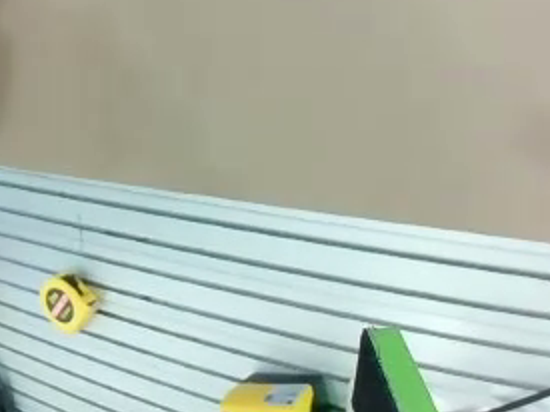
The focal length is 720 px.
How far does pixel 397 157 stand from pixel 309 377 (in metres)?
0.296

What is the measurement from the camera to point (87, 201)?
68.9cm

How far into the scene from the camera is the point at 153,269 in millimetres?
671

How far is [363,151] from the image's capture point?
0.389m

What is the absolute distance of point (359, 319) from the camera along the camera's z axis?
0.580 m

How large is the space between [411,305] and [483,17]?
10.74 inches

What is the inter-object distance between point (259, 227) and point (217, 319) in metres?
0.107

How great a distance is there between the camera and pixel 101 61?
1.484 ft

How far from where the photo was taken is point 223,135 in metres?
0.427

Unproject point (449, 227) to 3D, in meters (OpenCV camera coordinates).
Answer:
(0.093, 0.012, 0.381)

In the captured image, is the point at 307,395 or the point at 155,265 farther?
the point at 155,265

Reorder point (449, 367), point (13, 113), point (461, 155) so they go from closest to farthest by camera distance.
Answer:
point (461, 155) < point (13, 113) < point (449, 367)

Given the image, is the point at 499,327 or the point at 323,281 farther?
the point at 323,281

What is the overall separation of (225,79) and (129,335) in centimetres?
38.1

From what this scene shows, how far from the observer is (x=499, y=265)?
20.12 inches

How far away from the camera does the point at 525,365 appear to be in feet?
1.707

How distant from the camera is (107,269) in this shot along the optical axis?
701 mm

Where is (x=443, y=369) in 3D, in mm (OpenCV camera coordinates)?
(134, 128, 554)

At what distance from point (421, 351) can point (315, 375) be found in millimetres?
103

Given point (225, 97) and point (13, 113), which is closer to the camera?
point (225, 97)

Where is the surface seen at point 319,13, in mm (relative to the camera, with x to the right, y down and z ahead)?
(25, -101, 375)

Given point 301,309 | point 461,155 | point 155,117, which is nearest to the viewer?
point 461,155

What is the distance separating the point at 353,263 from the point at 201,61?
225 millimetres
